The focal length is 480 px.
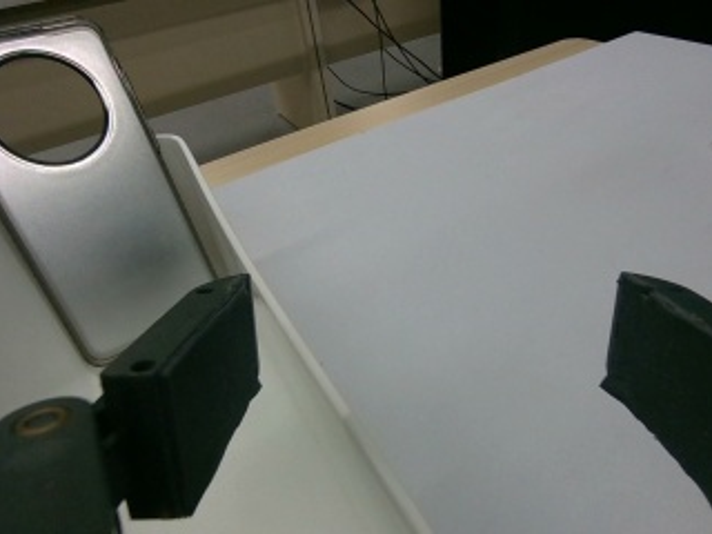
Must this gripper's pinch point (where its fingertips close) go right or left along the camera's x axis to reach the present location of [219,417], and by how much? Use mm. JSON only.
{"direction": "left", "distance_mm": 42}

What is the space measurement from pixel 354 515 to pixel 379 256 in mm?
163

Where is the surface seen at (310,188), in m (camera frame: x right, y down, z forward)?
(-0.036, -0.064, 0.397)

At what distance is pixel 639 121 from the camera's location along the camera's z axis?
40.5 cm

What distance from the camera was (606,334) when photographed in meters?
0.239

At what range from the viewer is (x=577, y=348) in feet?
0.774

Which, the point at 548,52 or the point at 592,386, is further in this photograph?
the point at 548,52

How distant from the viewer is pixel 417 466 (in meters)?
0.203

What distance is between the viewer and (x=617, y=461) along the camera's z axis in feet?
0.624

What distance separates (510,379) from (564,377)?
0.084 feet

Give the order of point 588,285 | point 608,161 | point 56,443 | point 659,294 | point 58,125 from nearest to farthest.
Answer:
point 56,443, point 659,294, point 588,285, point 608,161, point 58,125

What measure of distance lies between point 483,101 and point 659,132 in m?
0.168

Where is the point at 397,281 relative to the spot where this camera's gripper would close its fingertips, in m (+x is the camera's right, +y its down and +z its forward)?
(0.007, 0.001, 0.181)

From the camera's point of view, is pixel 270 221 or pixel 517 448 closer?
pixel 517 448

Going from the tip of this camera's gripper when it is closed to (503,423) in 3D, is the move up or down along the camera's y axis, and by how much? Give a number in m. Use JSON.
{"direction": "down", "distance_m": 0.063}

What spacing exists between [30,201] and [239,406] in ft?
0.694

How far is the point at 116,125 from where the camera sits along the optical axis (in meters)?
0.257

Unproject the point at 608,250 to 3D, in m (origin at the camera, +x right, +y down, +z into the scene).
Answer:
(0.157, -0.010, 0.287)

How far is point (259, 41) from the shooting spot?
158.7cm

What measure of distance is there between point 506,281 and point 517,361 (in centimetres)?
5.9

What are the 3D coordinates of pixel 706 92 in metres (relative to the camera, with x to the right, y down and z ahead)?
(0.330, -0.165, 0.426)

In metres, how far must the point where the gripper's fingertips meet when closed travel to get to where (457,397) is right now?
0.129

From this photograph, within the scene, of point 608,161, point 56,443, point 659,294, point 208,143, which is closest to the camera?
point 56,443

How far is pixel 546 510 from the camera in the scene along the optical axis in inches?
7.12

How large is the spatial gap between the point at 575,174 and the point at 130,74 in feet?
4.889

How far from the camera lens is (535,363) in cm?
23.3

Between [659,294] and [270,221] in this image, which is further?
[270,221]
